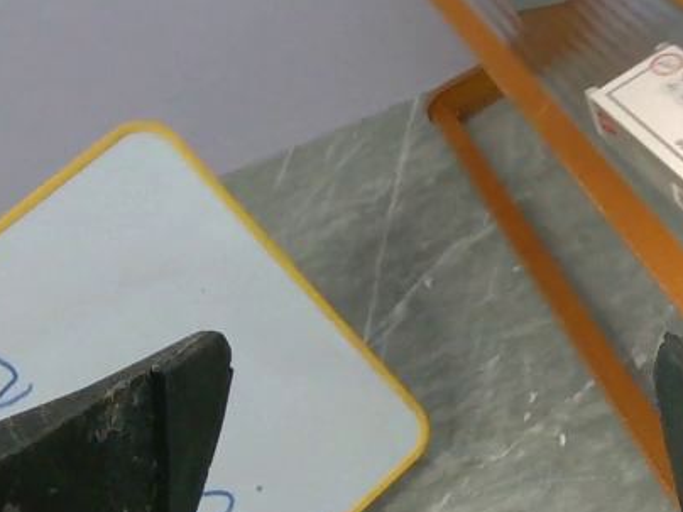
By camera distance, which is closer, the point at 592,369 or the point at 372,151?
the point at 592,369

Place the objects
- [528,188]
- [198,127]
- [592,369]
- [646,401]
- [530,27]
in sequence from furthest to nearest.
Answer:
[198,127] > [528,188] > [530,27] > [592,369] > [646,401]

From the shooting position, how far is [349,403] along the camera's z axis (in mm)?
479

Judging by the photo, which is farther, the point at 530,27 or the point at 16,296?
the point at 530,27

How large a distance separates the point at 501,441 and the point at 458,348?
87 mm

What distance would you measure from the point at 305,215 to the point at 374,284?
0.139 meters

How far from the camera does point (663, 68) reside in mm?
359

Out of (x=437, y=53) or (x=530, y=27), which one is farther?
(x=437, y=53)

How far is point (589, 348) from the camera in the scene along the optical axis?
18.57 inches

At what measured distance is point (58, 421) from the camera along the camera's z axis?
10.7cm

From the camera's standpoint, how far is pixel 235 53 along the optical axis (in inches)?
29.34

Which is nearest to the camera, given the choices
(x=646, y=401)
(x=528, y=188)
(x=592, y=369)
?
(x=646, y=401)

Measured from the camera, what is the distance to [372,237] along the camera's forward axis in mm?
675

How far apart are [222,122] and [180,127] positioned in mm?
44

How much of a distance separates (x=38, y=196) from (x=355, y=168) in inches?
13.70

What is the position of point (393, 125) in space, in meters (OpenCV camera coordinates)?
(0.056, -0.135, 0.765)

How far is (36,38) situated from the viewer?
0.740 meters

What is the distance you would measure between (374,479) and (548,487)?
11.3 centimetres

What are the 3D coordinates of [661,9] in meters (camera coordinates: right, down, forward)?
(0.203, -0.157, 0.440)

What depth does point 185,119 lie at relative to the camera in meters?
0.807

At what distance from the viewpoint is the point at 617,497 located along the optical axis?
426 millimetres

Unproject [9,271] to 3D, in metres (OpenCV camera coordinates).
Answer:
(-0.189, 0.009, 0.464)

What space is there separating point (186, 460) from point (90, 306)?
355mm
